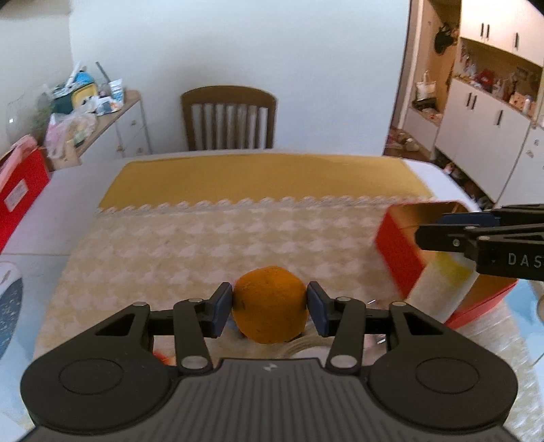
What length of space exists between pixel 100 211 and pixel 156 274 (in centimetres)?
20.5

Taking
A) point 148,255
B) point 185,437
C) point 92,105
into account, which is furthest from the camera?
point 92,105

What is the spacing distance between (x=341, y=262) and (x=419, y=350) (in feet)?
0.919

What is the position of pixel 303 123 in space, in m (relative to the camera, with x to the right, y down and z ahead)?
(0.169, -0.514, 1.187)

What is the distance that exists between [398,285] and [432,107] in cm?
306.8

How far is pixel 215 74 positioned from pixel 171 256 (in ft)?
3.168

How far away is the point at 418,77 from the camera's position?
2235mm

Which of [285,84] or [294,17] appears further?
[285,84]

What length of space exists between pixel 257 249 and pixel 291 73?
3.236 feet

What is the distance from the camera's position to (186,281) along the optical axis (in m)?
0.301

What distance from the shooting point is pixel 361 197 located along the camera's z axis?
44.1 centimetres

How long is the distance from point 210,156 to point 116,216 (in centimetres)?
24.1

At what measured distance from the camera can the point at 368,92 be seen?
1091 millimetres

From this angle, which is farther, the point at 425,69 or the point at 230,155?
the point at 425,69

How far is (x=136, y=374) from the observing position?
0.163 ft

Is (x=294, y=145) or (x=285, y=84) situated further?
(x=294, y=145)

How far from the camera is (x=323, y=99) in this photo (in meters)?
1.107

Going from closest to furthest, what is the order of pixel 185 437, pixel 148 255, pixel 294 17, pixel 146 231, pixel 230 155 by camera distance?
pixel 185 437 < pixel 148 255 < pixel 146 231 < pixel 230 155 < pixel 294 17

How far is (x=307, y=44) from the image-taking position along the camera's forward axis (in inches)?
35.80

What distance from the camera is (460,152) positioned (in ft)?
5.997

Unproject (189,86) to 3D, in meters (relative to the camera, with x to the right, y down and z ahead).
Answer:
(-0.362, -0.635, 0.988)

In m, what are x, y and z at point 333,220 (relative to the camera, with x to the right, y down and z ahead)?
(0.101, -0.010, 0.394)

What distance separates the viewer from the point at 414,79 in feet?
7.410
